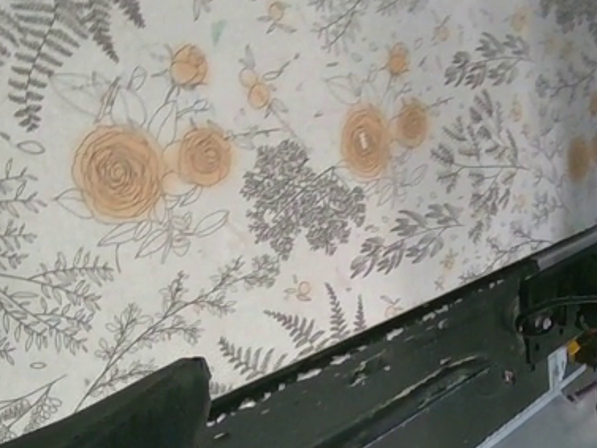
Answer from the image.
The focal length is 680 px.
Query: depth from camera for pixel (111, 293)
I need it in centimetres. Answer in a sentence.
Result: Looking through the camera, pixel (111, 293) is about 30.1 cm away.
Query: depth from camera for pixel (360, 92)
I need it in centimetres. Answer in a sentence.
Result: Looking through the camera, pixel (360, 92) is about 38.7 cm away.
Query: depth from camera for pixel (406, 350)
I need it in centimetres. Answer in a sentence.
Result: Looking through the camera, pixel (406, 350) is about 42.8 cm away.
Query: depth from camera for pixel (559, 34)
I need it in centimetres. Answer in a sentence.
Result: Looking through the camera, pixel (559, 34) is about 52.6 cm away.
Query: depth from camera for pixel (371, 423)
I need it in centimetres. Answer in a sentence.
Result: Looking through the camera, pixel (371, 423) is about 41.1 cm away.
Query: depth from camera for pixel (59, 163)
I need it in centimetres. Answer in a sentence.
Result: Looking through the camera, pixel (59, 163) is about 28.5 cm away.
